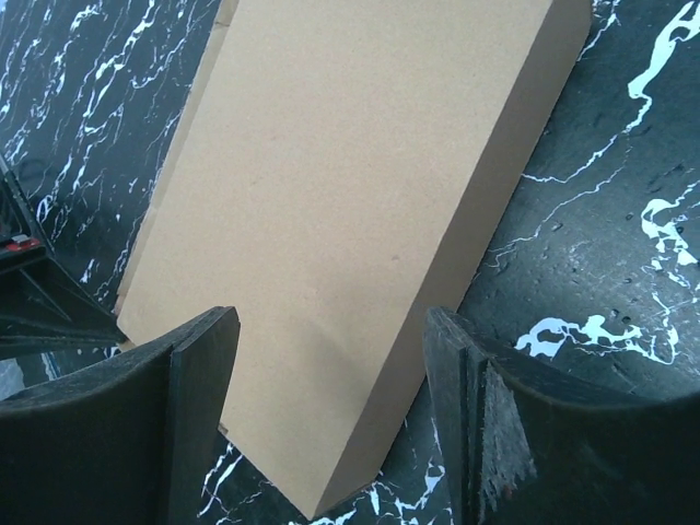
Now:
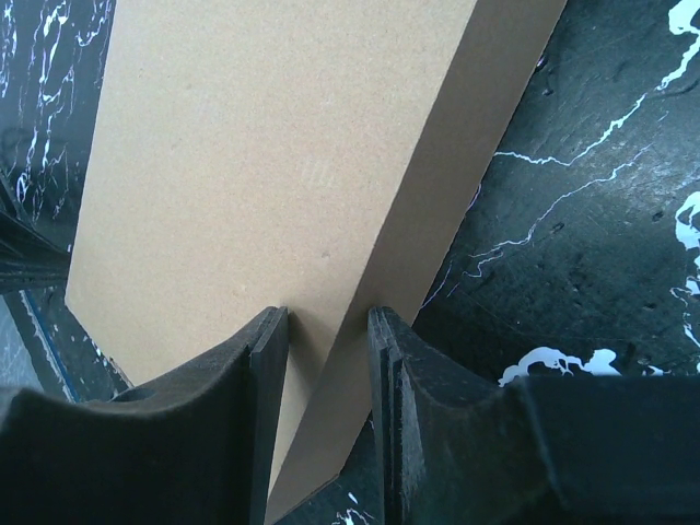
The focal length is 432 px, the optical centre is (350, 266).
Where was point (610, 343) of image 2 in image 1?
[600, 310]
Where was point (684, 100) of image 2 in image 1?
[642, 139]
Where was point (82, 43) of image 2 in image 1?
[137, 85]
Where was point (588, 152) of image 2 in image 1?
[579, 173]
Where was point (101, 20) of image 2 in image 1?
[159, 68]
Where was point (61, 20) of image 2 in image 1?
[117, 67]
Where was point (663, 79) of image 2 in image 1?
[627, 125]
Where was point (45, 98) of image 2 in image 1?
[87, 130]
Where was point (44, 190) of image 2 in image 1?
[70, 210]
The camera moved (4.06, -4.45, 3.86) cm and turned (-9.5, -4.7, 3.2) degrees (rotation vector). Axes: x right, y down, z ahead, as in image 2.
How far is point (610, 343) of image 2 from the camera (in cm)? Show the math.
In image 1: (600, 310)
Lens distortion: small
With the camera's turn undone = (600, 310) rotated by (9.5, 4.7, -3.2) degrees = (650, 223)
Shift in y = 223 - 343 = -120 px
Pixels from centre = 223 - 266 = -43 px
Depth = (focal length × move down - pixels from centre × move ahead) / shift = (432 × (-4.45) - (-43) × 3.86) / (-120) = (-1922.4 - (-165.98)) / (-120) = -1756.42 / (-120) = 14.6 cm
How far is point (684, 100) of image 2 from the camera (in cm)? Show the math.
In image 1: (642, 139)
Lens distortion: small
With the camera's turn undone = (642, 139) rotated by (9.5, 4.7, -3.2) degrees = (710, 25)
Shift in y = 25 - 100 = -75 px
Pixels from centre = 25 - 266 = -241 px
Depth = (focal length × move down - pixels from centre × move ahead) / shift = (432 × (-4.45) - (-241) × 3.86) / (-75) = (-1922.4 - (-930.26)) / (-75) = -992.14 / (-75) = 13.2 cm
